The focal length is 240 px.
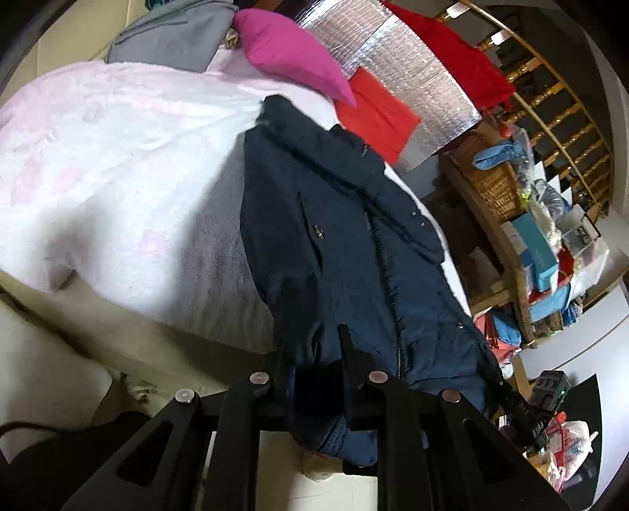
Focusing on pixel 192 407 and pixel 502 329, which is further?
pixel 502 329

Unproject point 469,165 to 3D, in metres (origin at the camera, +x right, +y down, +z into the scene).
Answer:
(0.683, -0.453, 0.824)

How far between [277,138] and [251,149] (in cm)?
6.2

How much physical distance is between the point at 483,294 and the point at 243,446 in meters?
1.058

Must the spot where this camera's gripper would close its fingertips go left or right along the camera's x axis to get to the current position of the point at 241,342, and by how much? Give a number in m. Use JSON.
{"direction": "left", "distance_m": 0.059}

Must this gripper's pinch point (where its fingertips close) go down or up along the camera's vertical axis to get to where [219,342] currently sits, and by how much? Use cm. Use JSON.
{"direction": "down", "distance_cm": 2.4}

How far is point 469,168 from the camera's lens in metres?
0.827

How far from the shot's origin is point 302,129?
0.329 meters

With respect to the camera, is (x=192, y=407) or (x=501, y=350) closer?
(x=192, y=407)

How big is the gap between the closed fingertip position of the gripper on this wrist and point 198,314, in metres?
0.101

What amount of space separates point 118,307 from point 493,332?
1.555m

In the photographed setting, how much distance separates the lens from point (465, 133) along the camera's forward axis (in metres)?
0.918

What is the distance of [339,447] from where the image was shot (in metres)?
0.102

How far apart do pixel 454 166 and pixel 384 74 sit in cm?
55.1

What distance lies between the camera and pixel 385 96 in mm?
841

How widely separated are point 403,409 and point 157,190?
0.798 ft

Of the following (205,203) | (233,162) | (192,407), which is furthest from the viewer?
(233,162)

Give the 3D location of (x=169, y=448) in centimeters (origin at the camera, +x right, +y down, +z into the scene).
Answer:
(-3.9, 4.9, 4.4)

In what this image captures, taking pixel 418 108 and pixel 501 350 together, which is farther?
pixel 501 350

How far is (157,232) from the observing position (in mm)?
173

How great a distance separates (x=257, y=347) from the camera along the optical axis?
0.194 metres

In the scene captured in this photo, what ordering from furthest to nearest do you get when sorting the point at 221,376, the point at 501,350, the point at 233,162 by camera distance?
the point at 501,350
the point at 233,162
the point at 221,376

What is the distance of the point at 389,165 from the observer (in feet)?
3.121

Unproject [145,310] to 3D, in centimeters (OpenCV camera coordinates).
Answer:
(-12.8, 3.2, 14.9)

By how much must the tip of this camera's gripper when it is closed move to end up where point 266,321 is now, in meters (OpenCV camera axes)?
(-0.041, 0.012, 0.077)

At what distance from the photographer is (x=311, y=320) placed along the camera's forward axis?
4.58 inches

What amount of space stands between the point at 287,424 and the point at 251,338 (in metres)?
0.136
